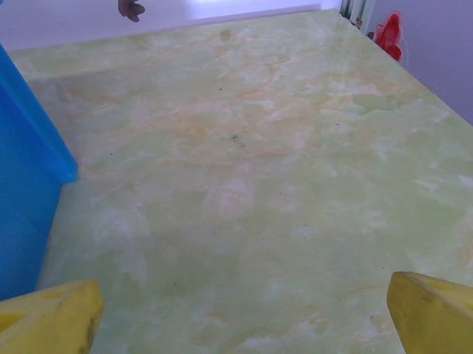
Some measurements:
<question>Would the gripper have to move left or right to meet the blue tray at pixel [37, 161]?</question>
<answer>Left.</answer>
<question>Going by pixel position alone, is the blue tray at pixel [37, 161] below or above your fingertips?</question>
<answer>Above.</answer>
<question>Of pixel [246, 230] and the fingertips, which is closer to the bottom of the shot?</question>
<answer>The fingertips.</answer>
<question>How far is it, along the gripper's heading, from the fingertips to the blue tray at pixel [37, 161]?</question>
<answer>3.6 inches.</answer>
